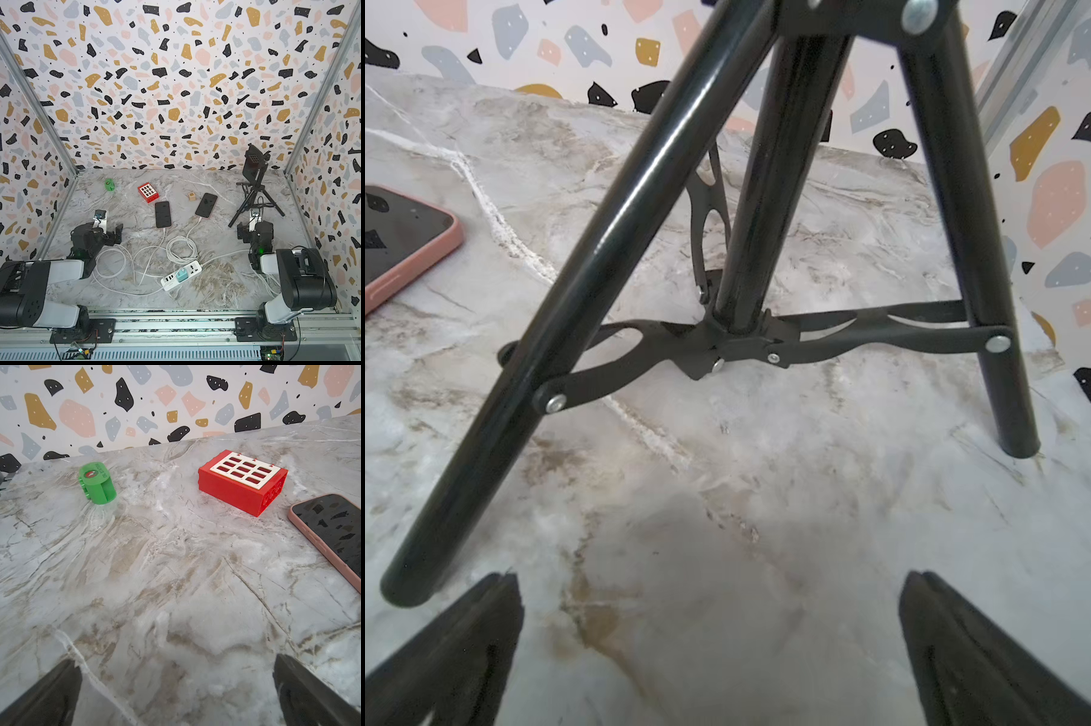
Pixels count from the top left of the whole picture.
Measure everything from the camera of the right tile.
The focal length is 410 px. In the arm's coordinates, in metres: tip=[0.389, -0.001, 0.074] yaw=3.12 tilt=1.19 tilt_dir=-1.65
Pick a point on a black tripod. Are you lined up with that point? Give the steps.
Black tripod: at (582, 303)
Going straight down, the gripper lands at: (688, 641)
Gap right in the image ≈ -0.041 m
Gap up in the image ≈ 0.057 m
Image right, in the arm's axes = (cos(yaw), sin(yaw)) = (cos(3.12), sin(3.12)) = (-1.000, 0.022)
Image up, in the arm's axes = (-sin(yaw), cos(yaw)) = (-0.022, -1.000)
Move = gap right × image right + gap up × image up = -0.041 × (-1.000, 0.022) + 0.057 × (-0.022, -1.000) = (0.040, -0.058) m
Target = tip + move = (0.389, -0.001) + (0.040, -0.058) = (0.429, -0.059) m
Length of the move = √(0.040² + (-0.058)²) = 0.070 m
Lined up (within 0.02 m)? 0.070 ≥ 0.02, so no
